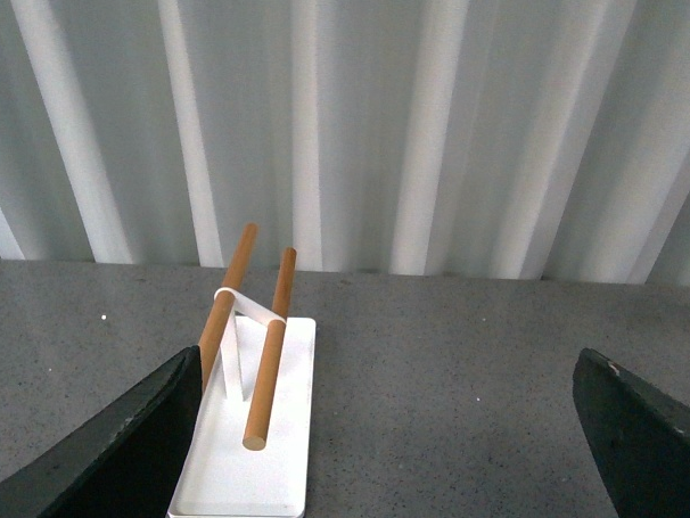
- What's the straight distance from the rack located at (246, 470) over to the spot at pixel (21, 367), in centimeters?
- Around 28.7 cm, point to point.
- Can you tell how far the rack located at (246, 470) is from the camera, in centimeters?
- 38.7 cm or so.
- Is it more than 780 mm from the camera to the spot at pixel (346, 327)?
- No.
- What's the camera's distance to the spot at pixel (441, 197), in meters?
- It's 0.617 m away.
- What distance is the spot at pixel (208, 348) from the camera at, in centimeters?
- About 31.1 cm.
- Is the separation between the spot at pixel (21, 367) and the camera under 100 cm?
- Yes.
